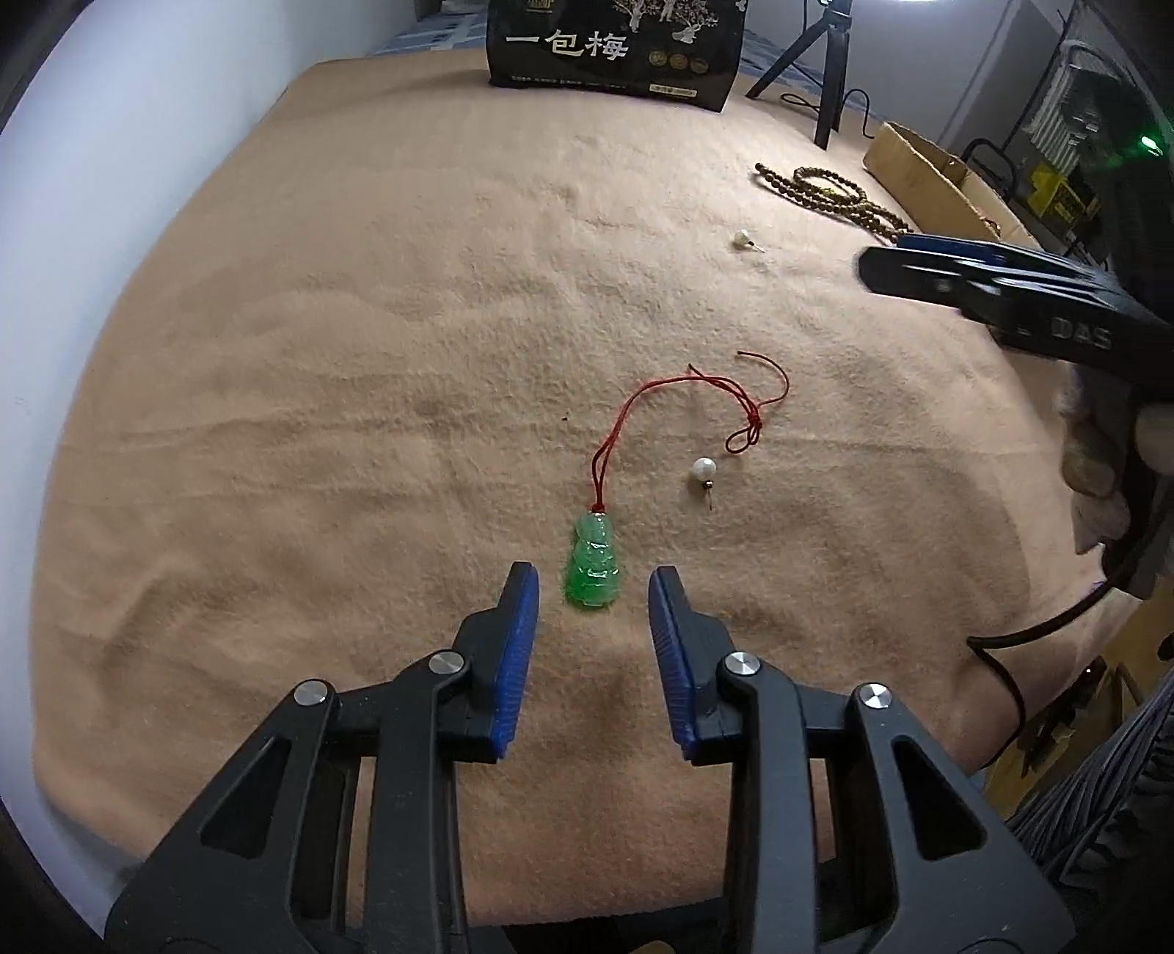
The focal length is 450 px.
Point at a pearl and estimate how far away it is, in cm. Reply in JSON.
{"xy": [703, 472], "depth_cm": 15.7}
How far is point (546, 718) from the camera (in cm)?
11.9
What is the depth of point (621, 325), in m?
0.18
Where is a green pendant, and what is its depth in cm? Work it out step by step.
Pixel: (593, 571)
Edges: (592, 512), (592, 607)
Span in the image = 607 − 512 = 95 px
True span ≈ 3.1 cm
Depth = focal length × true span ÷ span in the image = 450 × 3.1 ÷ 95 = 14.7 cm
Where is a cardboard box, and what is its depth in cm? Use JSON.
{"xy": [907, 170], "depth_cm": 27.3}
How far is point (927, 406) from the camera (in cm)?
19.1
